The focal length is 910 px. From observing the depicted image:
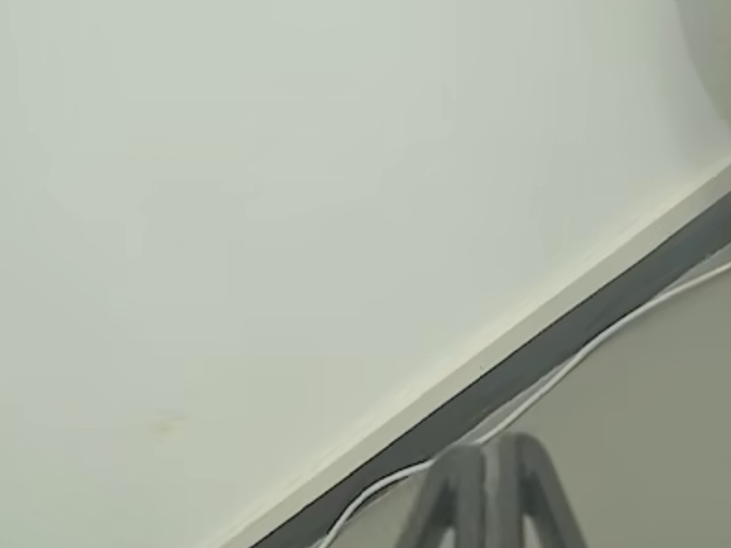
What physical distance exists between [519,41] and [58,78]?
34.0cm

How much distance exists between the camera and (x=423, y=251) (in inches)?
31.73

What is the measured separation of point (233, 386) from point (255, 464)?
4.08 inches

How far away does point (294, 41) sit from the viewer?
27.69 inches

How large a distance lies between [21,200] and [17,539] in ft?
1.303

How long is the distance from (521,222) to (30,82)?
39.5 centimetres

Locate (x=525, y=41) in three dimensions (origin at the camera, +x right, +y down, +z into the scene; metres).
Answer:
(0.122, -0.176, 0.710)

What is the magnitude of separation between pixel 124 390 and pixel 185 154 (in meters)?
0.250

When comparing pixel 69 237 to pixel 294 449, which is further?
pixel 294 449

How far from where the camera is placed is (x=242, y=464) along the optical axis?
93.0cm

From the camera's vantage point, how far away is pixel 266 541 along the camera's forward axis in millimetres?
979

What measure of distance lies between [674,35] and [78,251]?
51.0cm

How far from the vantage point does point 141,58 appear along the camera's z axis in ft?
2.315

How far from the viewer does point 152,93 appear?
721mm

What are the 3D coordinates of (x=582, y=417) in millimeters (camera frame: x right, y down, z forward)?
(195, 130, 799)

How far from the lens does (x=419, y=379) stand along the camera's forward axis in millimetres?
881

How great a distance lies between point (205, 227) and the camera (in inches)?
30.86

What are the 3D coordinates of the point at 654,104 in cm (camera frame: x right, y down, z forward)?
(23.6, -13.9, 74.3)

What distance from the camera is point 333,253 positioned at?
0.801 metres
